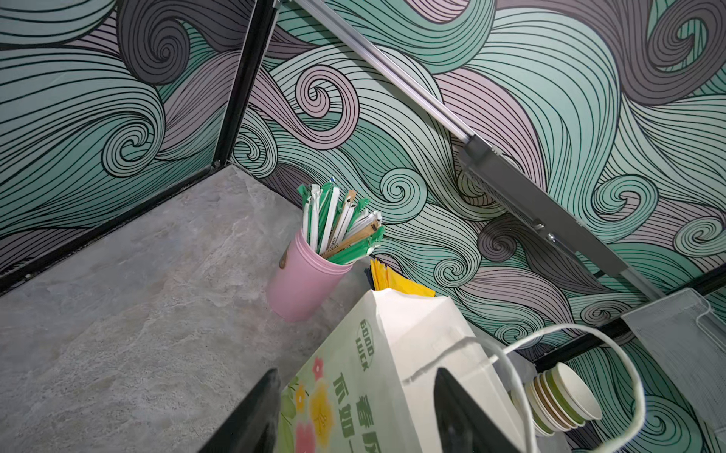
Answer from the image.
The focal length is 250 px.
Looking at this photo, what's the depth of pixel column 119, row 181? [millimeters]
About 423 millimeters.
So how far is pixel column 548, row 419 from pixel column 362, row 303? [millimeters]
About 483 millimeters.
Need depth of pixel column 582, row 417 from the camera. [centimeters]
About 43 centimeters.
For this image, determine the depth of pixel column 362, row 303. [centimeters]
About 23 centimeters.
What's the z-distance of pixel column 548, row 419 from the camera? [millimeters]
About 458 millimeters.
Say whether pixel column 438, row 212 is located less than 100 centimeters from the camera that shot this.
Yes.
